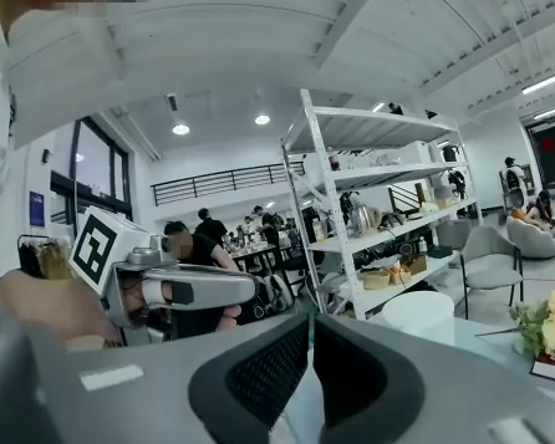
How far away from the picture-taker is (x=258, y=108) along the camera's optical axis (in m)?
5.81

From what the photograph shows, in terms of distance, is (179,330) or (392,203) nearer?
(179,330)

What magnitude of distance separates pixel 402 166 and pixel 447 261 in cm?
88.4

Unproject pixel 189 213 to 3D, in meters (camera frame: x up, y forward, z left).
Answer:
(0.319, 6.903, 3.262)

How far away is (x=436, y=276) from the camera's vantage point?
5.287 feet

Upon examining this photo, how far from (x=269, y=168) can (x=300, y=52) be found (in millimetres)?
6078

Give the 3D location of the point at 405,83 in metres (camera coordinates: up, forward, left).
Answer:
(2.048, 1.973, -1.756)

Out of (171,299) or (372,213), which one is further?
(372,213)

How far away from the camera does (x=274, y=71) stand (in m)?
1.57

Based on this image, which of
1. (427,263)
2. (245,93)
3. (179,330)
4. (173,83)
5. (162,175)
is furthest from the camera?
(162,175)

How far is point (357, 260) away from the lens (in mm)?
1949

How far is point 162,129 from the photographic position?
5.71 metres

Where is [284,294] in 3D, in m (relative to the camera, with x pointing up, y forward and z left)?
(-0.833, 2.105, -0.063)

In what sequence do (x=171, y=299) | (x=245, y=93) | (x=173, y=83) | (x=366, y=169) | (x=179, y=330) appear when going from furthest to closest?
(x=245, y=93), (x=173, y=83), (x=366, y=169), (x=179, y=330), (x=171, y=299)

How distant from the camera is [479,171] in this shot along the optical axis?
3.12 metres

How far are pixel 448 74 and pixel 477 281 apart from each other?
2833 mm

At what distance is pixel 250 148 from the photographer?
7.41m

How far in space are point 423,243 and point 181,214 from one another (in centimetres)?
733.4

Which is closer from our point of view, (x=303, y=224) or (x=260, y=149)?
(x=303, y=224)

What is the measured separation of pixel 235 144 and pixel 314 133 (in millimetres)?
7064

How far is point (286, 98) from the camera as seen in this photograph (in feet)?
17.80

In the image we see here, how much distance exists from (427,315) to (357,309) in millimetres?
808

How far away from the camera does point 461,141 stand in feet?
4.69
